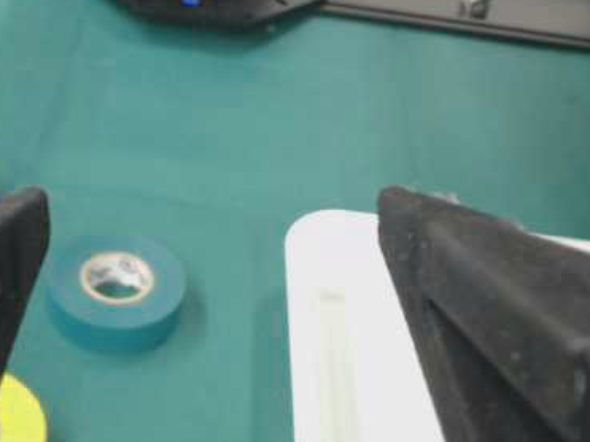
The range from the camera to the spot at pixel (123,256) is 0.536 m.
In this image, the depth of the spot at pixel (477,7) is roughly 0.808 m.
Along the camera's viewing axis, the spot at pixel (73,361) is 0.489 m out.
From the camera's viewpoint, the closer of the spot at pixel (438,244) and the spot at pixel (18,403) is the spot at pixel (438,244).
